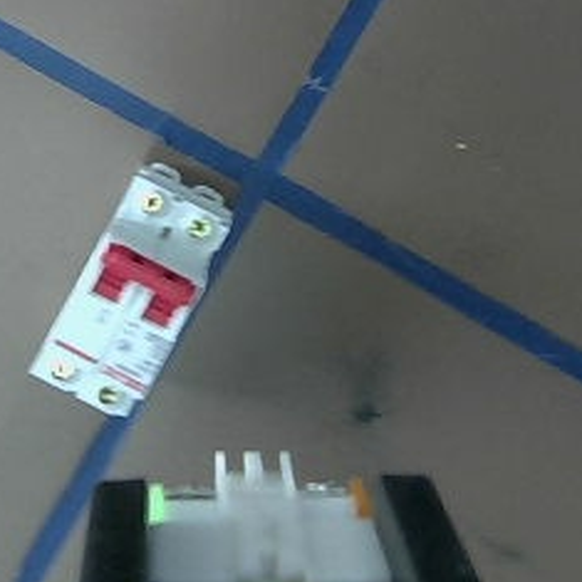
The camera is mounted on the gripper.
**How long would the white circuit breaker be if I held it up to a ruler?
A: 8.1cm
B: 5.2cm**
A

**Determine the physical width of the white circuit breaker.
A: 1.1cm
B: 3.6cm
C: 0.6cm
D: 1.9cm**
B

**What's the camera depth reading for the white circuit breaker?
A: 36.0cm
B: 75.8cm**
A

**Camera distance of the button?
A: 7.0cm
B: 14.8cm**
B

